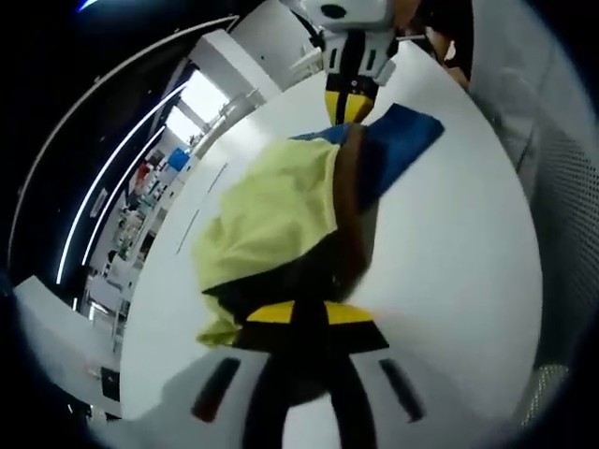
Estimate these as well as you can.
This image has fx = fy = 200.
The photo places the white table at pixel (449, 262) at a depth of 9.8 centimeters.
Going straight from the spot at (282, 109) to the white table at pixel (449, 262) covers 56.6 centimeters.
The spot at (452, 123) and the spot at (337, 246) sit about 17.5 centimeters from each other.
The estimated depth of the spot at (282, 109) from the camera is 51.2 centimeters.
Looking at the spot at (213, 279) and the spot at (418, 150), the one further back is the spot at (418, 150).
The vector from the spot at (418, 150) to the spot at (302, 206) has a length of 11.8 centimeters.
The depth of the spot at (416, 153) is 15.2 centimeters.
